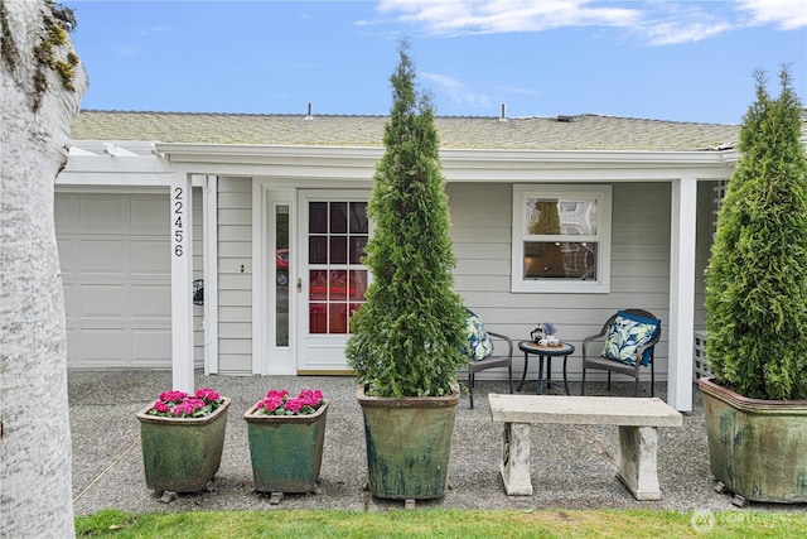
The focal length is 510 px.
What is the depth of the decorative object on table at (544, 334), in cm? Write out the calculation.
Edges: (530, 341), (559, 341)
Actual size ≈ 30.9 cm
Apparent size = 559 - 530 = 29 px
Depth = focal length · actual size / apparent size = 510 · 30.9 / 29 = 543.4 cm
